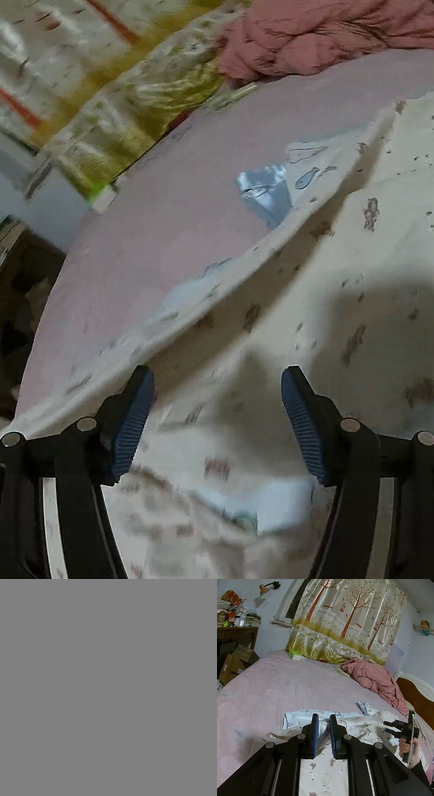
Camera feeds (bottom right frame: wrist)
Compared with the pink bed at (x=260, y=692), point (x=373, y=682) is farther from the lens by 0.77 m.
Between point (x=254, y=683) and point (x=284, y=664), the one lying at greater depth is point (x=284, y=664).
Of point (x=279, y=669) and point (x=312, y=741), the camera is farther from point (x=279, y=669).
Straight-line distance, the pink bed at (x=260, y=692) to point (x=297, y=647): 0.82 m.
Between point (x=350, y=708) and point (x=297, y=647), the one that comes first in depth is point (x=350, y=708).
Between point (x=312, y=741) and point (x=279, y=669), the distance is 0.67 m.
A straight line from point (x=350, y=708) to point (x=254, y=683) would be 0.54 m long.
